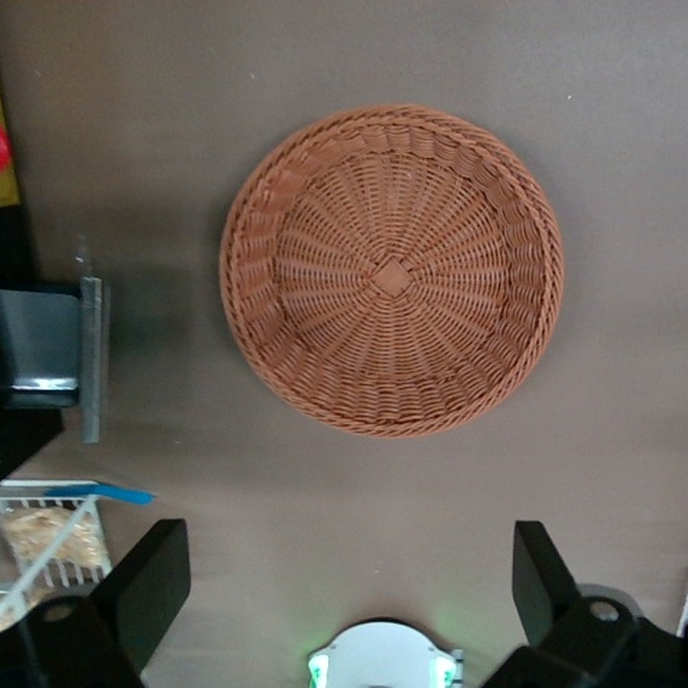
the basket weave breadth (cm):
29
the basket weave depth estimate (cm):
51
